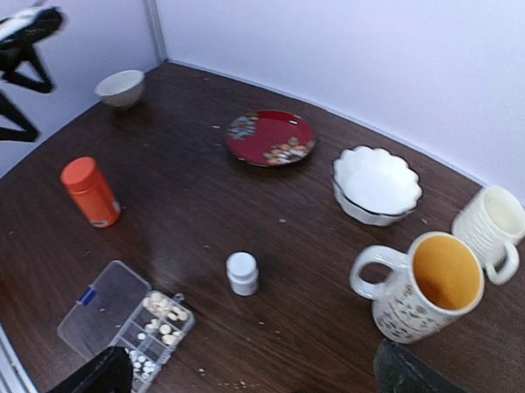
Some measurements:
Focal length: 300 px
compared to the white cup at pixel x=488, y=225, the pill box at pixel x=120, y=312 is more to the left in this shot.
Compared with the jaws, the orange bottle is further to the left in the image.
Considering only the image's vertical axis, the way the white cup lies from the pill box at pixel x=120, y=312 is up.
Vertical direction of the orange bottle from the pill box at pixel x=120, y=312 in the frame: up
